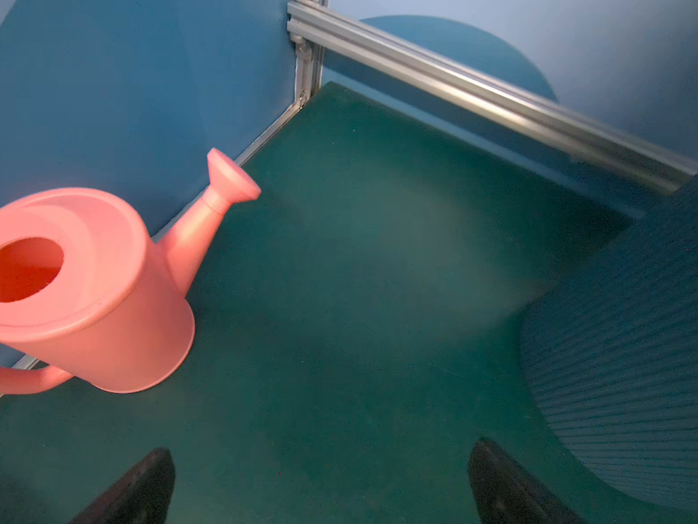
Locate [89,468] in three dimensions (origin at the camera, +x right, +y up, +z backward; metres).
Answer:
(-0.188, -0.139, -0.183)

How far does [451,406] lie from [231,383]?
0.647 feet

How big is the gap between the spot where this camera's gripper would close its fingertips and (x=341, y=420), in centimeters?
16.7

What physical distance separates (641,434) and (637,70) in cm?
34.9

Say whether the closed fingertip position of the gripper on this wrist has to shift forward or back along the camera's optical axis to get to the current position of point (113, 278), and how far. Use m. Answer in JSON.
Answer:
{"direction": "forward", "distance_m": 0.055}

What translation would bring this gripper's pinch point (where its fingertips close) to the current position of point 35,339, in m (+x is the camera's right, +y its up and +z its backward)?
(-0.136, 0.026, -0.032)

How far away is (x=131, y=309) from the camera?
0.498 feet

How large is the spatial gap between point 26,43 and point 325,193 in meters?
0.27

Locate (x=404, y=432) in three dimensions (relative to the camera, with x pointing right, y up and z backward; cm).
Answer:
(4.7, -13.7, -24.9)

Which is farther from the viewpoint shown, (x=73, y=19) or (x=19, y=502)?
(x=73, y=19)

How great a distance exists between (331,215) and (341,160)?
9.2 centimetres

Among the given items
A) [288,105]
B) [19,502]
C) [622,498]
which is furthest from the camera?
[288,105]

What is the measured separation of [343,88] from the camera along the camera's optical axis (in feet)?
1.63

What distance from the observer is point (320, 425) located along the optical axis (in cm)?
23.6

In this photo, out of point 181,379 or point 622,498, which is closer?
point 181,379

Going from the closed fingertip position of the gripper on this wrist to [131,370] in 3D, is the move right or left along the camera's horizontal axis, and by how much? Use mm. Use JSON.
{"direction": "left", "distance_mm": 141}

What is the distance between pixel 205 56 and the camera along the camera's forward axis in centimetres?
31.3

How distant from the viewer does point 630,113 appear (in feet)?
1.28

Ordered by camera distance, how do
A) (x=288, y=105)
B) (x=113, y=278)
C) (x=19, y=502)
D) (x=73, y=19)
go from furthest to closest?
(x=288, y=105)
(x=73, y=19)
(x=19, y=502)
(x=113, y=278)

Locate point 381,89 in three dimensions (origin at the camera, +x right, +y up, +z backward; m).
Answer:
(0.046, 0.239, -0.478)

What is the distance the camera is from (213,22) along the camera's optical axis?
0.31 meters

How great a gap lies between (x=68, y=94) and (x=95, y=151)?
1.66 inches

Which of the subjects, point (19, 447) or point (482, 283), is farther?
point (482, 283)

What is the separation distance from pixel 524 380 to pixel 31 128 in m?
0.45

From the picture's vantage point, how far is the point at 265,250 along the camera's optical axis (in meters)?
0.31

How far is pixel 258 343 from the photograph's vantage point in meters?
0.26

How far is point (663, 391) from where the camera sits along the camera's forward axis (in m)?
0.20
